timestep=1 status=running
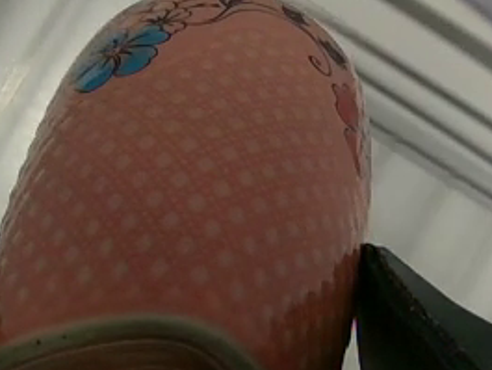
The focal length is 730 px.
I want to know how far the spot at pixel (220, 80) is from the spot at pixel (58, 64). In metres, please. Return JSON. {"estimate_m": 0.198}
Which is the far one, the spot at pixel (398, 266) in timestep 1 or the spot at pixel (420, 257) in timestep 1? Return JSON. {"estimate": "spot at pixel (420, 257) in timestep 1"}
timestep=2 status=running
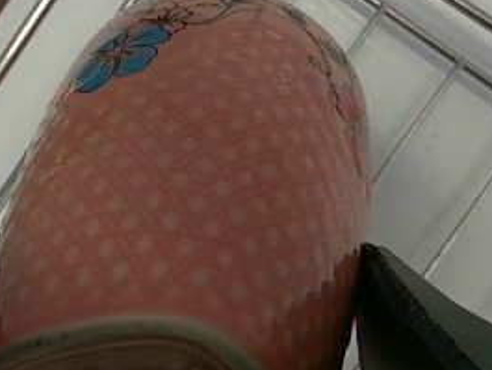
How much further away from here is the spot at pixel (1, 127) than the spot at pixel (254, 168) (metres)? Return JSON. {"estimate_m": 0.131}
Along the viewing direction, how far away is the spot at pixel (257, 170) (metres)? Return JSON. {"estimate_m": 0.126}
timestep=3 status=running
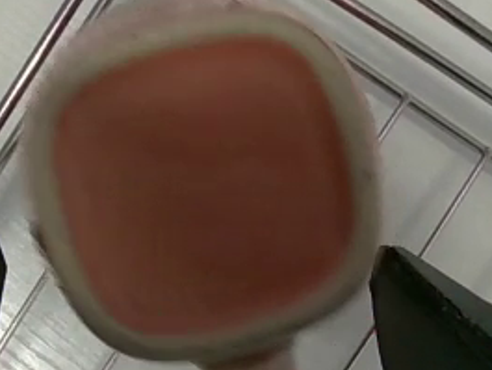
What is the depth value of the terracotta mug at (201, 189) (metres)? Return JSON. {"estimate_m": 0.106}
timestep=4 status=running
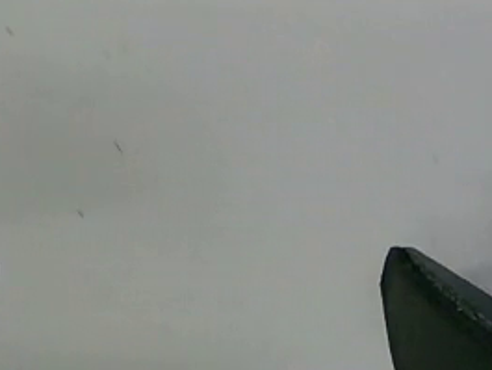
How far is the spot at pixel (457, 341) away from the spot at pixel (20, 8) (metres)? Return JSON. {"estimate_m": 0.434}
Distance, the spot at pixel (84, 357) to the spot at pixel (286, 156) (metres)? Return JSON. {"estimate_m": 0.225}
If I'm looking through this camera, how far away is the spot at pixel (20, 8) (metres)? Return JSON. {"estimate_m": 0.475}
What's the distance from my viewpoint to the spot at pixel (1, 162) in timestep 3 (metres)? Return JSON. {"estimate_m": 0.231}
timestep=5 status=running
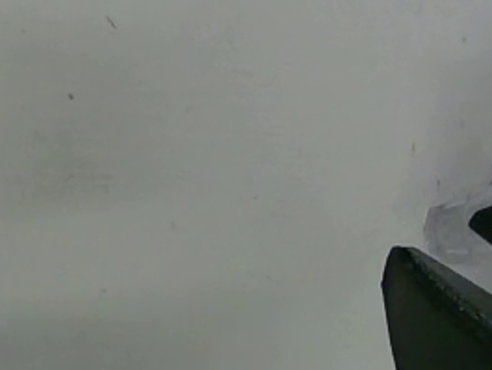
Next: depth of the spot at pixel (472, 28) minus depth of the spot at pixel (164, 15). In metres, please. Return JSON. {"estimate_m": 0.167}
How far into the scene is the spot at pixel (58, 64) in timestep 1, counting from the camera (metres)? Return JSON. {"estimate_m": 0.317}
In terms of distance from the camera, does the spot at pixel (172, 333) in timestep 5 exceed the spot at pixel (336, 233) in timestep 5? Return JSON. {"estimate": false}
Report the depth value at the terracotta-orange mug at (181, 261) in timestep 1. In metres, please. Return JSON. {"estimate_m": 0.111}
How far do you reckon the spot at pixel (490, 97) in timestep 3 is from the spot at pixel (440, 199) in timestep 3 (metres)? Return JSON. {"estimate_m": 0.037}
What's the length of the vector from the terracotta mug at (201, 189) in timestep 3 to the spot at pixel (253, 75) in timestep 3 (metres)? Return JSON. {"estimate_m": 0.018}
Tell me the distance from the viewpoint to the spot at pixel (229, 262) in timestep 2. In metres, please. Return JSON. {"estimate_m": 0.113}
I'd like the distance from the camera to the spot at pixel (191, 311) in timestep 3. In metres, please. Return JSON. {"estimate_m": 0.109}
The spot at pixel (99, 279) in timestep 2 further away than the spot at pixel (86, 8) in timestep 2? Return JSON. {"estimate": false}
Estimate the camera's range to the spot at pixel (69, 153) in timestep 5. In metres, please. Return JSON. {"estimate_m": 0.406}
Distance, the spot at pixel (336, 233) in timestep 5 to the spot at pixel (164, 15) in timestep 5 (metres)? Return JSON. {"estimate_m": 0.187}
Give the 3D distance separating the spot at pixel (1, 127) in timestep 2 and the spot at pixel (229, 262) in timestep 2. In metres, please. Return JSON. {"estimate_m": 0.170}
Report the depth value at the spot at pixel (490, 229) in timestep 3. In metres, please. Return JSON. {"estimate_m": 0.244}
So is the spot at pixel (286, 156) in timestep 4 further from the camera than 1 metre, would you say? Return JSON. {"estimate": false}
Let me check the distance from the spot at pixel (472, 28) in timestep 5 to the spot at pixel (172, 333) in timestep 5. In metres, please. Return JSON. {"estimate_m": 0.375}
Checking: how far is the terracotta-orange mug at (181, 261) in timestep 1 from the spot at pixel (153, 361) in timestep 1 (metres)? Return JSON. {"estimate_m": 0.016}
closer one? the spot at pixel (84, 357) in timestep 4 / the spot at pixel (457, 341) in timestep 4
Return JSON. {"estimate": "spot at pixel (457, 341) in timestep 4"}
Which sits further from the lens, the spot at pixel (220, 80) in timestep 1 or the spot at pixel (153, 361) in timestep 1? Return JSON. {"estimate": "spot at pixel (220, 80) in timestep 1"}
